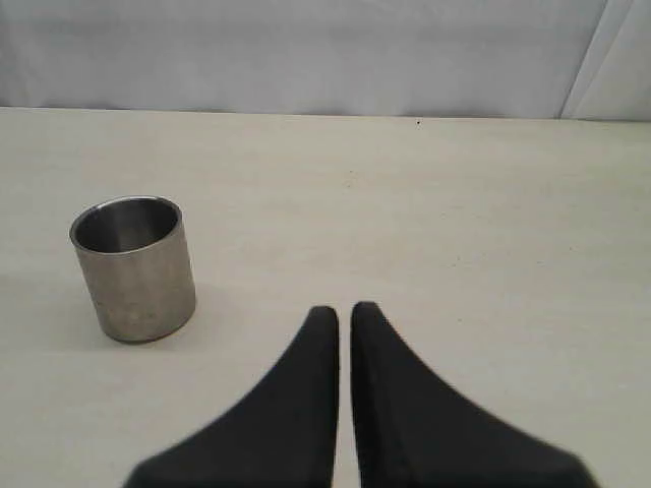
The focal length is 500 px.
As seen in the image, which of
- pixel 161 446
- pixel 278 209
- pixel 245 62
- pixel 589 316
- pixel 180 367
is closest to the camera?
pixel 161 446

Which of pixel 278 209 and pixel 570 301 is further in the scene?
pixel 278 209

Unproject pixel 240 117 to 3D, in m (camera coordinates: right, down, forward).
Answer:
(-0.113, -0.142, 0.673)

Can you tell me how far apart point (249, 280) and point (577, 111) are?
512 mm

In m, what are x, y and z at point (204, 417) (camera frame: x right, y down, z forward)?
(-0.073, 0.119, 0.310)

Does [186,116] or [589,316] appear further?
[186,116]

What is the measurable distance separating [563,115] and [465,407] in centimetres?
69.6

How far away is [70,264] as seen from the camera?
0.420 metres

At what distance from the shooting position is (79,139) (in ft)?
1.984

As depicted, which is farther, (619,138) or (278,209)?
(619,138)

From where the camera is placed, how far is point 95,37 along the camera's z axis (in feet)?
2.023

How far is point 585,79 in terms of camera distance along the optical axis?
2.118 feet

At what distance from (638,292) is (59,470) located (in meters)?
0.436

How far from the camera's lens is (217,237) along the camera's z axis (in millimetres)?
459

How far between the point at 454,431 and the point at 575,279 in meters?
0.411

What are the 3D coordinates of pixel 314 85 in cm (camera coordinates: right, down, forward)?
(-1.3, -18.0, 65.4)

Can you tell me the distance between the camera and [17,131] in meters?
0.613

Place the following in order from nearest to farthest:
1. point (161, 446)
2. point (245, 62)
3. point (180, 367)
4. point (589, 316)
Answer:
point (161, 446)
point (180, 367)
point (589, 316)
point (245, 62)

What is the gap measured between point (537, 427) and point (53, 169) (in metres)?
0.517

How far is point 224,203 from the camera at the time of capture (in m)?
0.504

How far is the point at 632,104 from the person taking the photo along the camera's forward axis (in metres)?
0.659

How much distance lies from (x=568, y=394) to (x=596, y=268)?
151 millimetres

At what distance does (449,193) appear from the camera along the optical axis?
52.5 cm
